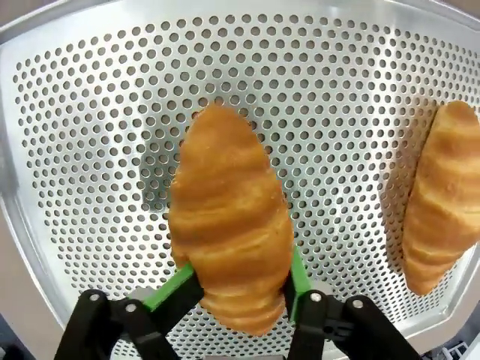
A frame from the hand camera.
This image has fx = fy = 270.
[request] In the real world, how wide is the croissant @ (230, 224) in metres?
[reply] Maybe 0.055 metres.
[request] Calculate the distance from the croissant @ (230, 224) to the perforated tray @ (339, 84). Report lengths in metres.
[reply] Best guess: 0.094 metres.
